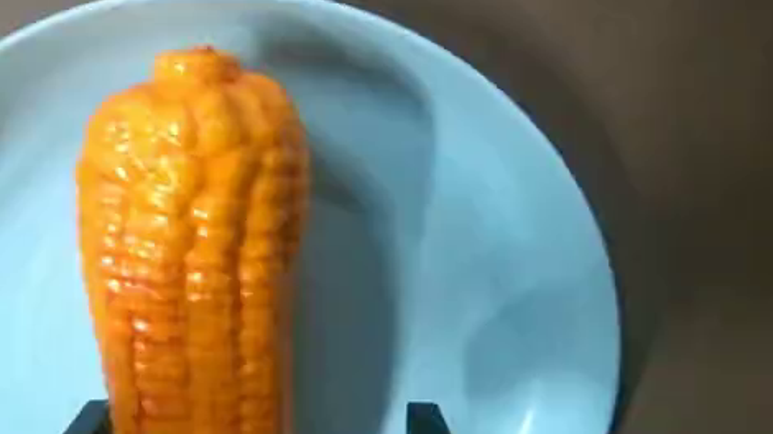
**Sliding the camera sideways to get the corn out of the shot quickest, which way should it move, right or left?**
Right.

**Between the corn and the image centre, which has the larger pixel x-coordinate, the centre or the object?**
The centre.

